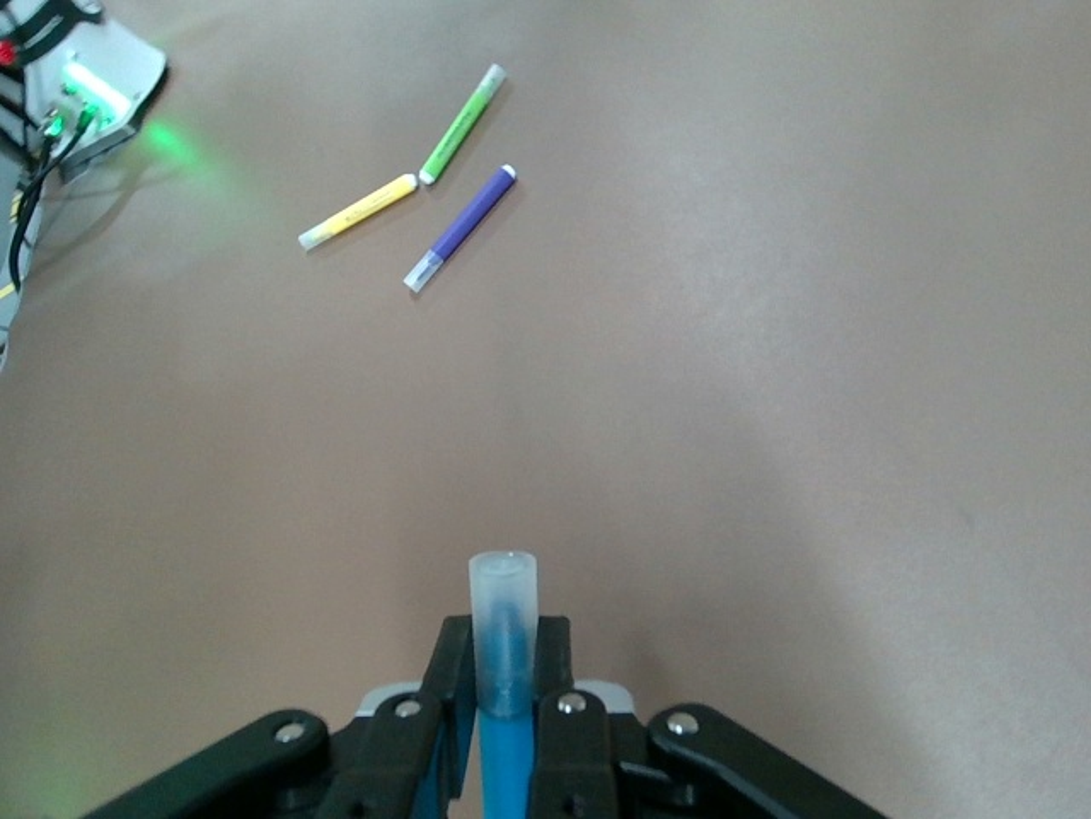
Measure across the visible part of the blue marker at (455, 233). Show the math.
True span ≈ 13.1 cm
Endpoints: (409, 287), (512, 169)
Span in pixels = √((512 − 409)² + (287 − 169)²) = 157 px
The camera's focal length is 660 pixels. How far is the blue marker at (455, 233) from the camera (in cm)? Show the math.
Distance from the camera = focal length × true span ÷ span in pixels = 660 × 13.1 ÷ 157 = 55.1 cm
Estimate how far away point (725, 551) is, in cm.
36.7
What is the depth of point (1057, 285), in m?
0.349
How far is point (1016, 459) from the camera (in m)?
0.325
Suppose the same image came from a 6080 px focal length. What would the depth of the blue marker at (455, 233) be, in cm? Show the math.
Distance from the camera = focal length × true span ÷ span in pixels = 6080 × 13.1 ÷ 157 = 507.3 cm
